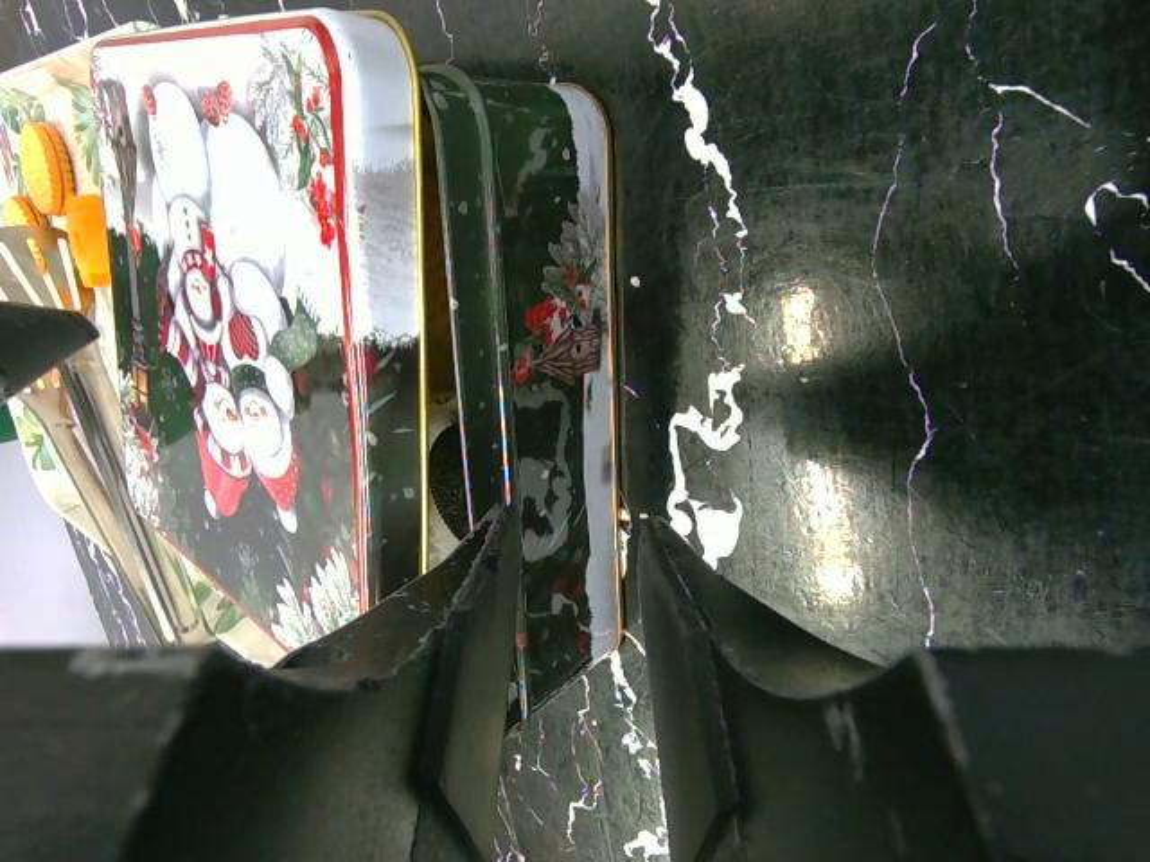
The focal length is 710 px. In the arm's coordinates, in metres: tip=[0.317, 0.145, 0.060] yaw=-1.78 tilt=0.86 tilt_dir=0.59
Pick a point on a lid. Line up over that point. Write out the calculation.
Lid: at (265, 270)
Going straight down, the gripper lands at: (695, 468)
Error right in the picture ≈ -0.075 m
Error up in the picture ≈ 0.053 m
Picture right, in the arm's axes = (cos(yaw), sin(yaw)) = (cos(-1.78), sin(-1.78)) = (-0.208, -0.978)
Picture up, in the arm's axes = (-sin(yaw), cos(yaw)) = (0.978, -0.208)
Move = error right × picture right + error up × picture up = -0.075 × (-0.208, -0.978) + 0.053 × (0.978, -0.208) = (0.067, 0.062) m
New position = tip + move = (0.317, 0.145) + (0.067, 0.062) = (0.384, 0.207) m
Distance to move = √(0.067² + 0.062²) = 0.091 m
Already lined up (within 0.02 m)? 0.091 ≥ 0.02, so no
